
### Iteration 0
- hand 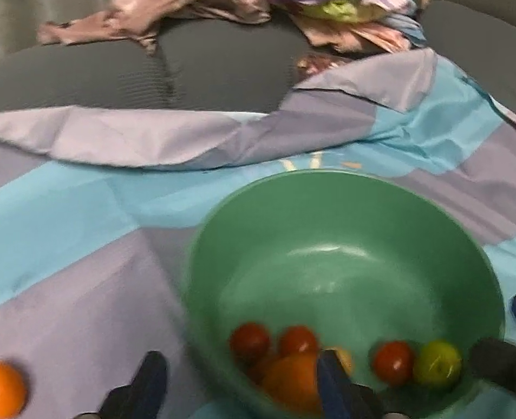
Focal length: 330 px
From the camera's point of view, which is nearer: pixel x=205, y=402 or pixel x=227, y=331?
pixel x=205, y=402
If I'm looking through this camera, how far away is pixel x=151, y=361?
9.7 centimeters
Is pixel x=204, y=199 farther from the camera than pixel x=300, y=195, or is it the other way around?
pixel x=204, y=199

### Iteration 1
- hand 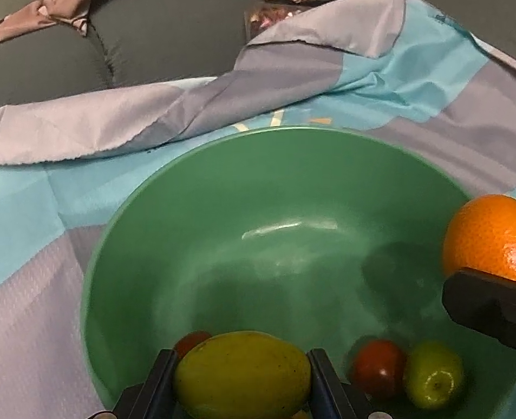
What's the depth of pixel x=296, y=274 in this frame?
21.4 centimeters
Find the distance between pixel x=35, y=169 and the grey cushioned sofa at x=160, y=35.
25.4 centimeters
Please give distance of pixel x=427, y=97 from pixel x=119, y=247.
45.9 centimeters
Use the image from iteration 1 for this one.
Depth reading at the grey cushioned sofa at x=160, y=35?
42.8 centimeters
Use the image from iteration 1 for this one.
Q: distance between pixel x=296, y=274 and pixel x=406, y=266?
7.5 centimeters
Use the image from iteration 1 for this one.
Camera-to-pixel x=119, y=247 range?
15.7 centimeters
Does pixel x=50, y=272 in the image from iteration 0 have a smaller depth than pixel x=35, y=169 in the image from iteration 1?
yes
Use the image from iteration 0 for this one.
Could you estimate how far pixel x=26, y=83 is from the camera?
37.2 centimeters
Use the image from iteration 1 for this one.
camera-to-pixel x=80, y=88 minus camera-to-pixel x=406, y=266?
19.1 centimeters
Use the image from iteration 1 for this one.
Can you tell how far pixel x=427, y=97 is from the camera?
42.9 centimeters
